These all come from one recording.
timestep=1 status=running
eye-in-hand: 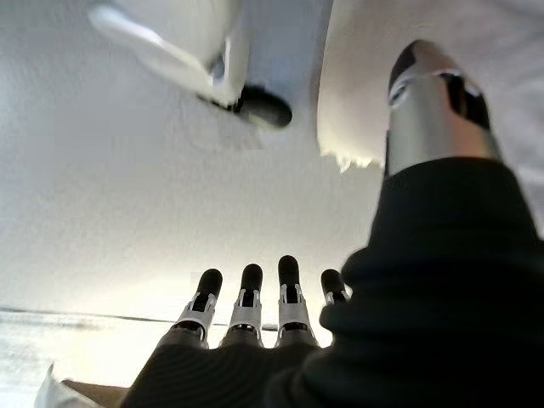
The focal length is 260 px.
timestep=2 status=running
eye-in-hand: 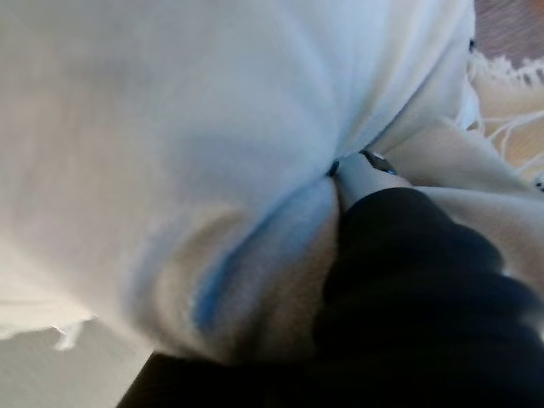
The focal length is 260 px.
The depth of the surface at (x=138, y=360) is 19.6 inches.
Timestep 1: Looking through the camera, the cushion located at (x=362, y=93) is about 14.2 inches away.
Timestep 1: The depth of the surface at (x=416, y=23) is 10.1 inches.
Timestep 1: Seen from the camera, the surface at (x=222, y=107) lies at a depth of 19.3 inches.
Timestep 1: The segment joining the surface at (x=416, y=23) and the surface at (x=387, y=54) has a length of 1.8 inches.
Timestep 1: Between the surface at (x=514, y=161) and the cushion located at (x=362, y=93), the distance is 8.0 inches.
